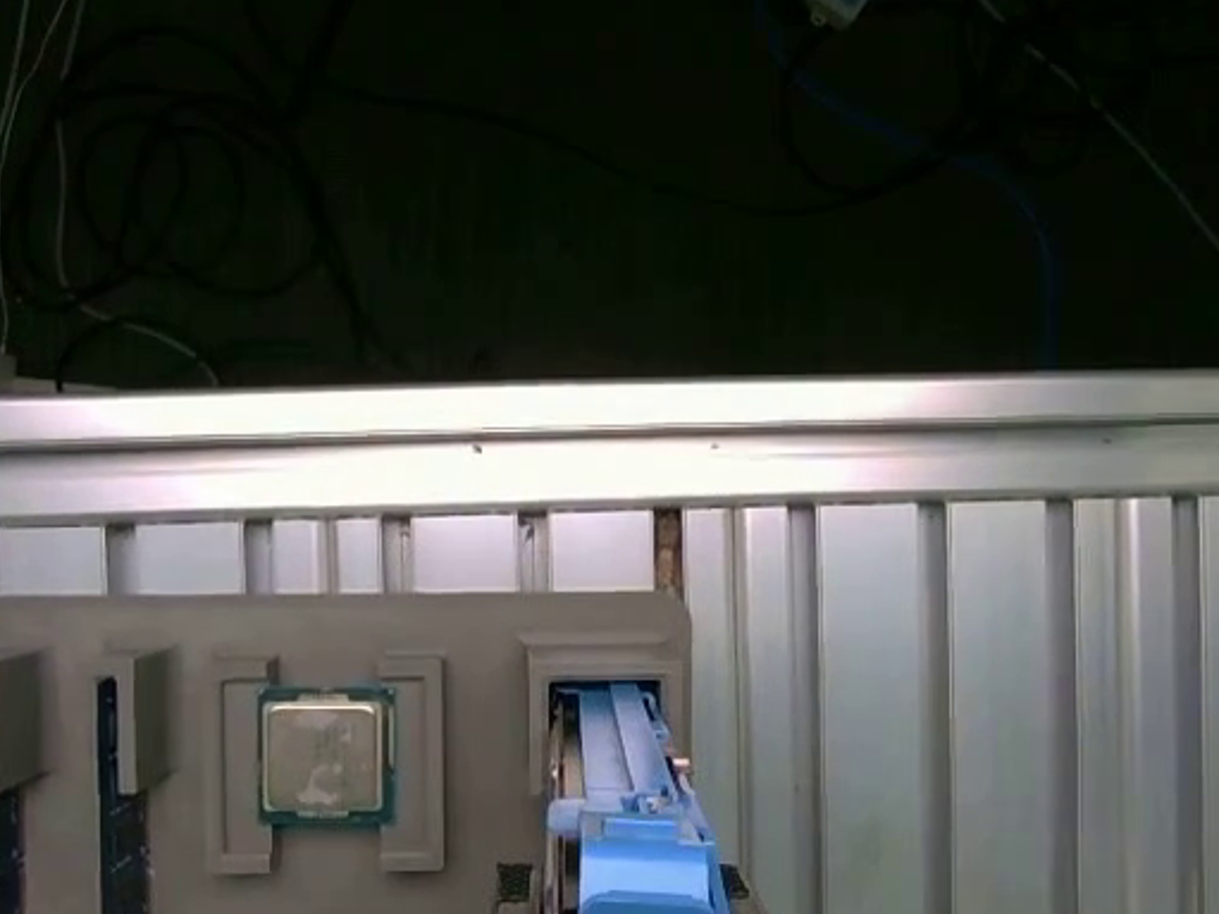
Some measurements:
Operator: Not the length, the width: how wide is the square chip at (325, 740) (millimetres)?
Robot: approx. 35 mm
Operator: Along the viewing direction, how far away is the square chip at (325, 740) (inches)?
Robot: approx. 10.0 in
